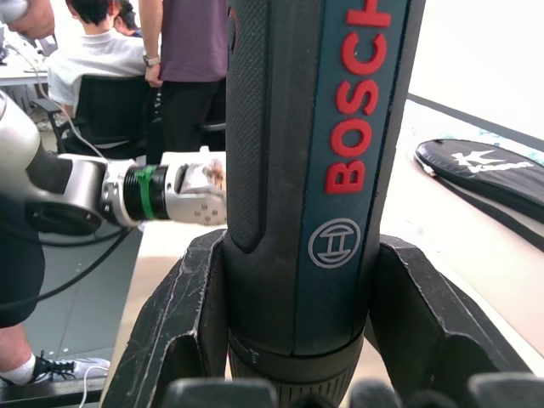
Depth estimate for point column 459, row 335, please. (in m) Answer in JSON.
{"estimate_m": 0.057}
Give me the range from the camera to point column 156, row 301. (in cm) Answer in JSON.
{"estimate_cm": 6.3}
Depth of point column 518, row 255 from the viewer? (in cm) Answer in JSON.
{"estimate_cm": 45.2}
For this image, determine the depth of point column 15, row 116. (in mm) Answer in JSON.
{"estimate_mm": 261}
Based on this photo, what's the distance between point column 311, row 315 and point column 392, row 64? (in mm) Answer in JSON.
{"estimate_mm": 53}
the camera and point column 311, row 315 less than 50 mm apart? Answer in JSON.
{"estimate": false}
